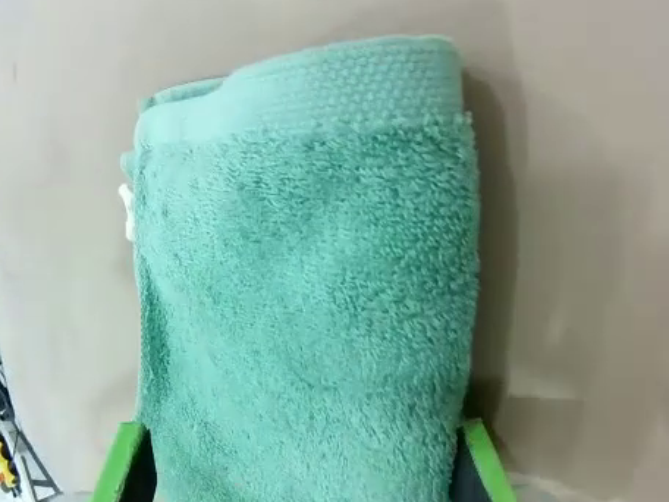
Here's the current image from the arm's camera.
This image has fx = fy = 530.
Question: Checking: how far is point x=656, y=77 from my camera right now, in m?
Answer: 0.100

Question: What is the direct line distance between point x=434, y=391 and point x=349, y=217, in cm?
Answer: 4.6

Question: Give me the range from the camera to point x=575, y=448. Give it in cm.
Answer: 12.6

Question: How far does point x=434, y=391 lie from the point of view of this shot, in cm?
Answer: 12.5

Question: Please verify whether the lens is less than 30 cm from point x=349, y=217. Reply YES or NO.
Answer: YES.

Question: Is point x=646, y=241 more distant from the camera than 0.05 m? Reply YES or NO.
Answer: YES.

